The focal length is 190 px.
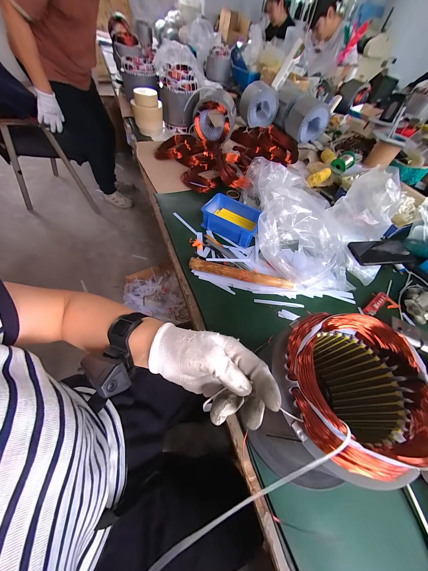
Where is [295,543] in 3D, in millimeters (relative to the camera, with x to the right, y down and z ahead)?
(98, 313, 235)

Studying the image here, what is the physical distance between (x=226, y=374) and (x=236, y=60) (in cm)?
210.9

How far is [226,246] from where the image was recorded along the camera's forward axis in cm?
50.1

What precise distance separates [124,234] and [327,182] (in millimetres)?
1446

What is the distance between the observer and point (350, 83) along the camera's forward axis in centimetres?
132.4

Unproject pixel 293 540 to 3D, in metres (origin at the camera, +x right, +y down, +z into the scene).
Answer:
(0.097, 0.311, 0.236)

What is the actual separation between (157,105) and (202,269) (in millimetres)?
791

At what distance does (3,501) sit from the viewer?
14.0 cm

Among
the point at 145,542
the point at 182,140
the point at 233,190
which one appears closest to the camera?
the point at 145,542

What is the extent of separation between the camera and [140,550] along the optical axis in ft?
1.07

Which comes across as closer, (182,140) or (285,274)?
(285,274)

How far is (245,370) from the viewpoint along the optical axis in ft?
0.66

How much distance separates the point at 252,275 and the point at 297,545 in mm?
386

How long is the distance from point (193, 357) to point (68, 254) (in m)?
1.72

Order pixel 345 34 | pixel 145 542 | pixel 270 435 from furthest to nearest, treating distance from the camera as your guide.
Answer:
pixel 345 34, pixel 145 542, pixel 270 435

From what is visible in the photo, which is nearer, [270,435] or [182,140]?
[270,435]

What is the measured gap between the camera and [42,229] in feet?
5.42

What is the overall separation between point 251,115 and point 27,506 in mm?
1418

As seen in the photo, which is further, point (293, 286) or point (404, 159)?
point (404, 159)

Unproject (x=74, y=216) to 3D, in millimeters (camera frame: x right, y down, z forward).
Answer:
(-1207, -594, 1671)

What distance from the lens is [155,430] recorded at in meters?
0.43

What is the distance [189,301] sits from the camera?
40.5 centimetres

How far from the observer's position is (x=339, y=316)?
0.21 metres
